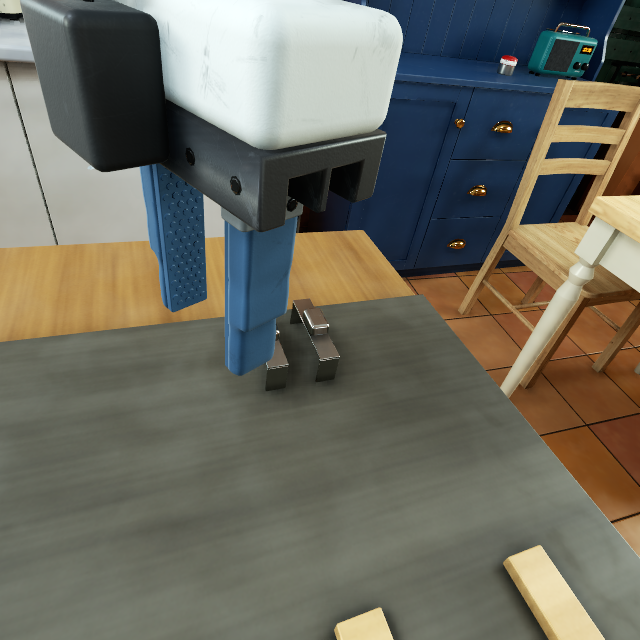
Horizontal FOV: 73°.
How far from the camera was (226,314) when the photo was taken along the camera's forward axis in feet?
0.550

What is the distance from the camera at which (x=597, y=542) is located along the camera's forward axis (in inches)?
9.45

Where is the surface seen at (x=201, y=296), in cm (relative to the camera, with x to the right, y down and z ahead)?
(-6.0, -1.2, 21.7)

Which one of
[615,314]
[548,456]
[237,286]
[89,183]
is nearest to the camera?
[237,286]

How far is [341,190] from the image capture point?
0.436ft

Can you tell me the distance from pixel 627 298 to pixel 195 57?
5.771 ft

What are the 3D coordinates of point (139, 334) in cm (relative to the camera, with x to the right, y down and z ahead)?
(-13.0, 1.0, 31.1)

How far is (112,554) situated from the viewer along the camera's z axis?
0.662 feet

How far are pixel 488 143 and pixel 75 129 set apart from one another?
6.204 feet

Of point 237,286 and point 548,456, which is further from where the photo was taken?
point 548,456

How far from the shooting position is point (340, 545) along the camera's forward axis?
219mm

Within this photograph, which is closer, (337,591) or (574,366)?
(337,591)

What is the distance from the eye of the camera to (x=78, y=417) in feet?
0.832

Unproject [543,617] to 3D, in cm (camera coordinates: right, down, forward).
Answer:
(10.4, 13.9, 20.1)

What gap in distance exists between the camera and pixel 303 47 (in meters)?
0.088

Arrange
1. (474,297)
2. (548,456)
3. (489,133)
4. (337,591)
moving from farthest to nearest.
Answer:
1. (474,297)
2. (489,133)
3. (548,456)
4. (337,591)

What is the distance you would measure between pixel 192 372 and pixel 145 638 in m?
0.149

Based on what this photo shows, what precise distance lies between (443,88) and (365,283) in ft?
4.558

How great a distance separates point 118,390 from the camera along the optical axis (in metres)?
0.272

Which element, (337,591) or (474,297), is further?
(474,297)

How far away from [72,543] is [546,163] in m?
1.721

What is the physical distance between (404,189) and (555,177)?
2.590 feet

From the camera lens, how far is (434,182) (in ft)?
5.773
